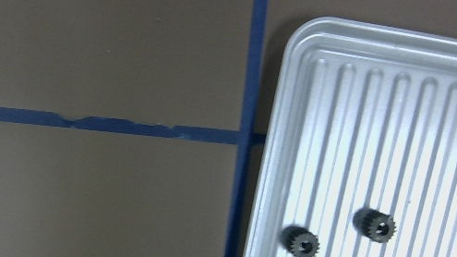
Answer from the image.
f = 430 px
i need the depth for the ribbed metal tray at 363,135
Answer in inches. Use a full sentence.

Measured from the camera, the ribbed metal tray at 363,135 is 12.3 in away.

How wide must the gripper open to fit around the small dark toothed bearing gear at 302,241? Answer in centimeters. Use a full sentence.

The true width of the small dark toothed bearing gear at 302,241 is 2.4 cm.

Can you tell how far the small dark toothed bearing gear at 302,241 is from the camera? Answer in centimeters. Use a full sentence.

In this image, the depth of the small dark toothed bearing gear at 302,241 is roughly 30.9 cm.

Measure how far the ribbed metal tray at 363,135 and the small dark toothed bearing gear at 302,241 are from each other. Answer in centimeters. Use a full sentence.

Measured point to point, the ribbed metal tray at 363,135 and the small dark toothed bearing gear at 302,241 are 8.9 cm apart.

